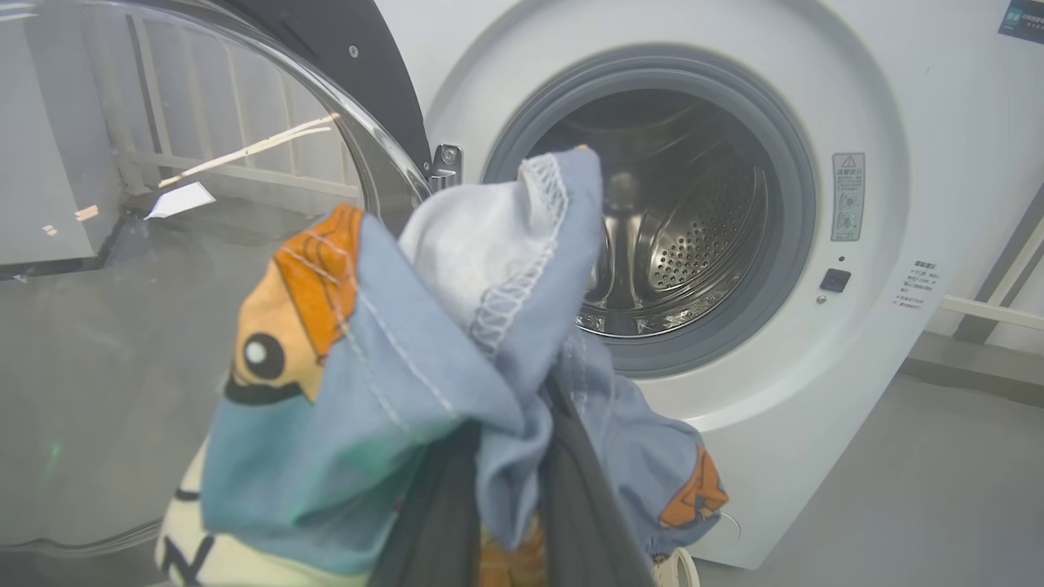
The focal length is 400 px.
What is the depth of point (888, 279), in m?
0.347
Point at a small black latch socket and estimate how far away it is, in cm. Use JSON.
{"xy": [835, 280], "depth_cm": 37.0}
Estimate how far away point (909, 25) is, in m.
0.275
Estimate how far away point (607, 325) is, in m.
0.464
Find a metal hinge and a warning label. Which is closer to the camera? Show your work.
Metal hinge: at (444, 160), depth ≈ 37.6 cm
Warning label: at (850, 161), depth ≈ 32.9 cm
Comparison: 32.9 < 37.6
Closer to the camera: warning label
